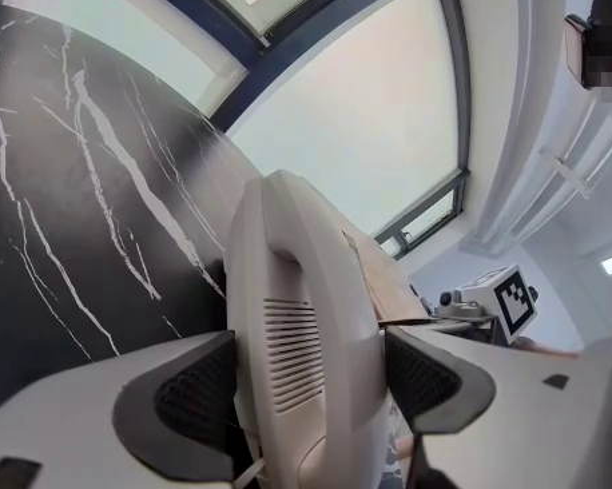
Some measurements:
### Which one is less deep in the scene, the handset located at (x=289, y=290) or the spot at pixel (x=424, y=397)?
the spot at pixel (x=424, y=397)

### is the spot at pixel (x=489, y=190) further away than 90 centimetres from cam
yes

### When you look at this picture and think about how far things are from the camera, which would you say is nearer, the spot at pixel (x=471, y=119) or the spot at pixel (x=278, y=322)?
the spot at pixel (x=278, y=322)

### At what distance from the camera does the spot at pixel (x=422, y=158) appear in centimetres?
123 centimetres

